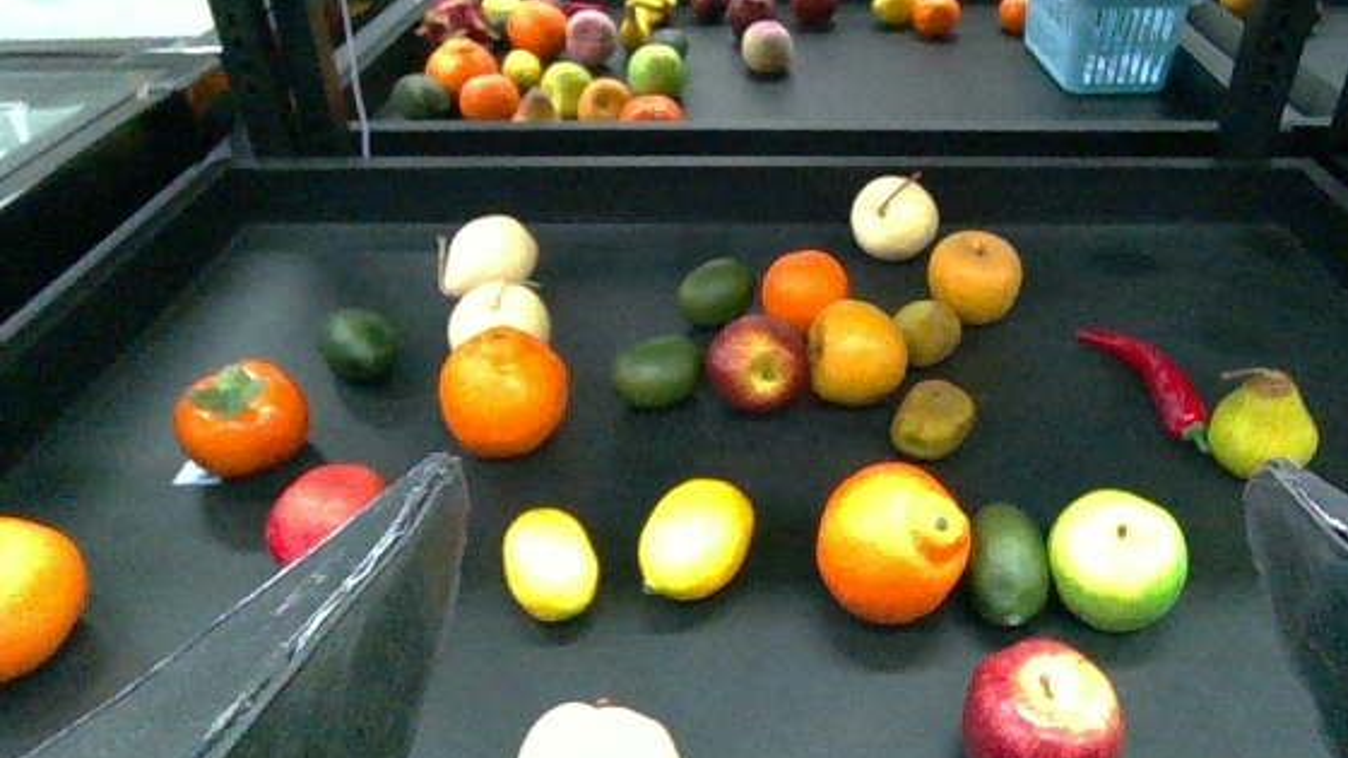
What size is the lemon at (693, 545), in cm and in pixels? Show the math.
Physical size ≈ 7.8 cm
Edge pixels: (680, 597), (710, 478)
Size in the image = √((710 - 680)² + (597 - 478)²) = 123 px
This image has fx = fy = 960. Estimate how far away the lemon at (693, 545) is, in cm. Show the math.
Distance = focal length × physical size / size in the image = 960 × 7.8 / 123 = 60.9 cm
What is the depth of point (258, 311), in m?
0.896
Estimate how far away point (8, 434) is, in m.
0.714
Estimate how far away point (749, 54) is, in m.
1.445
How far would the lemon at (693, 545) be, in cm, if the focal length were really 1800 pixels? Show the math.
Distance = focal length × physical size / size in the image = 1800 × 7.8 / 123 = 114.1 cm
